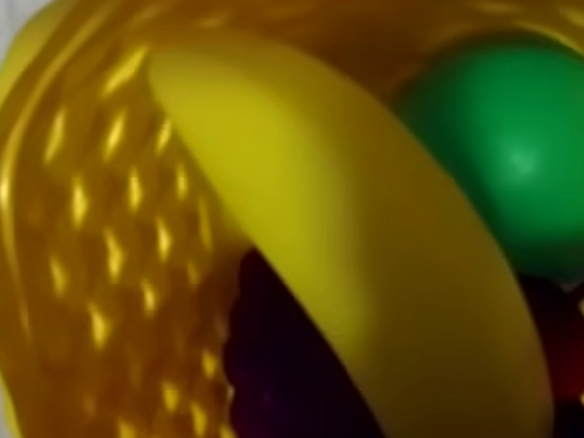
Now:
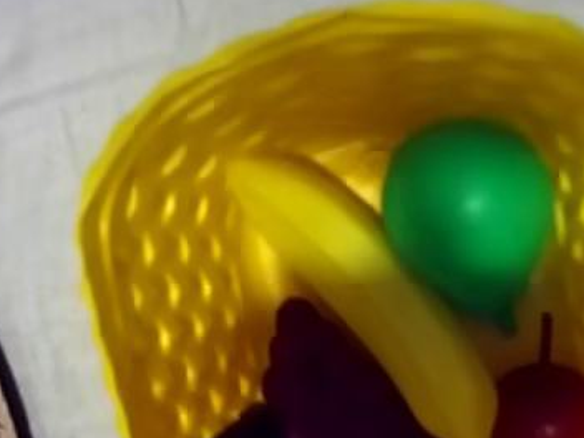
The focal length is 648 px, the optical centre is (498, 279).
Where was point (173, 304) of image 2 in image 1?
[114, 274]
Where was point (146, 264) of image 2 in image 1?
[76, 222]
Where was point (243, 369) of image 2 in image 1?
[208, 341]
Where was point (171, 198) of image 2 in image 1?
[119, 122]
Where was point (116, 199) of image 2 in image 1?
[26, 139]
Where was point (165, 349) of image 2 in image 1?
[99, 344]
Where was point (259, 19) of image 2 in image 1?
out of view
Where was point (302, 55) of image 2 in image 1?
out of view
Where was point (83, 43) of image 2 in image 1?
out of view
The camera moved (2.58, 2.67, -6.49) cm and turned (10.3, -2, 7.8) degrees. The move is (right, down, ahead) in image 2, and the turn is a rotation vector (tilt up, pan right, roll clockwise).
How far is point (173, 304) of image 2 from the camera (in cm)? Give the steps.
Match in image 1: (114, 274)
Lens distortion: too large to triangulate
Depth by eye ≈ 19.9 cm
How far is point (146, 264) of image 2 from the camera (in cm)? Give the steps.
Match in image 1: (76, 222)
Lens distortion: too large to triangulate
Depth by eye ≈ 18.6 cm
